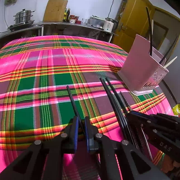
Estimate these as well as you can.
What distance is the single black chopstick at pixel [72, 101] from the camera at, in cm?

I'd say 14.3 centimeters.

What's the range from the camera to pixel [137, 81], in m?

The camera is 0.197 meters from pixel [137, 81].

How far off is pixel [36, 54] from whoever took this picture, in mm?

Approximately 210 millimeters.

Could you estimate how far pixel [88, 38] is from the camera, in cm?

About 47.5 centimeters.

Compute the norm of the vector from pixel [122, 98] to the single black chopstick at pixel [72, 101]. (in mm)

I'd say 114 millimeters.

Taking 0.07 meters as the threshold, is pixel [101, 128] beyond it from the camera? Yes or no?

yes

